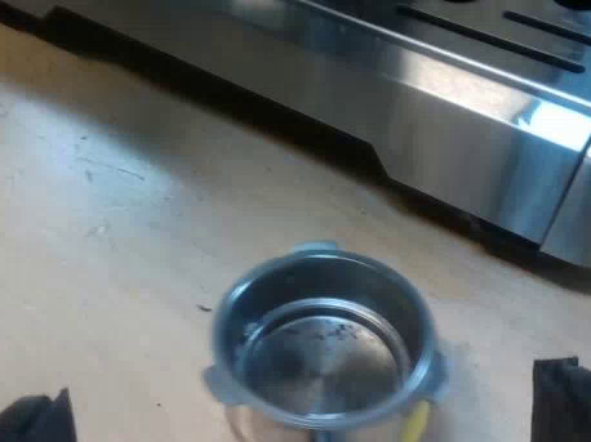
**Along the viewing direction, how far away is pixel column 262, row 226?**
~28.0cm

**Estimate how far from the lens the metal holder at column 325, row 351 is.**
~22.6cm

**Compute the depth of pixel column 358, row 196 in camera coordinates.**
~29.0cm

